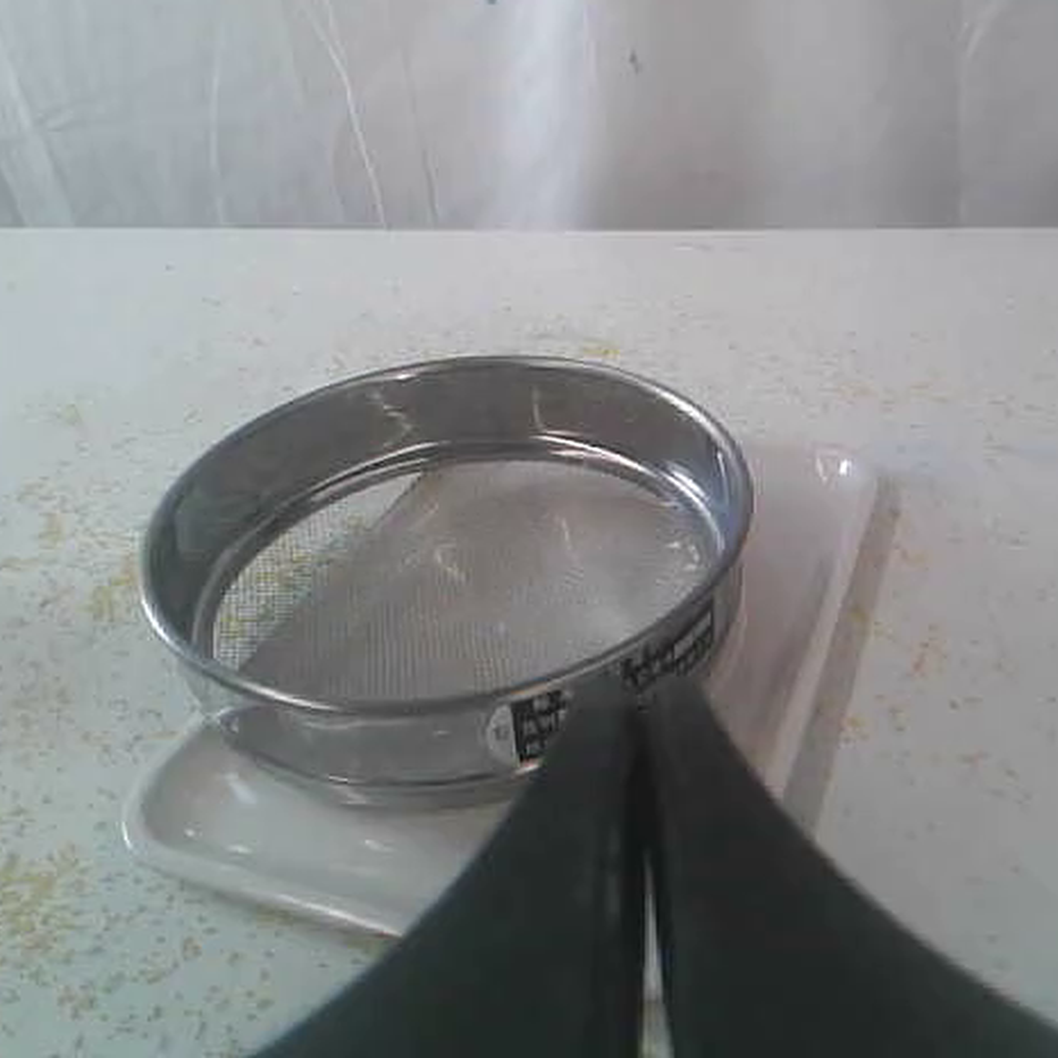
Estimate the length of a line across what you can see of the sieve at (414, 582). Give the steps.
True size ≈ 19.8 cm
Edges: (202, 707), (706, 413)
Apparent size = √((706 − 202)² + (707 − 413)²) = 583 px
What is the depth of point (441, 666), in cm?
39.3
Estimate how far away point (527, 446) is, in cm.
47.8
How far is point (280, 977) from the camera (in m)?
0.297
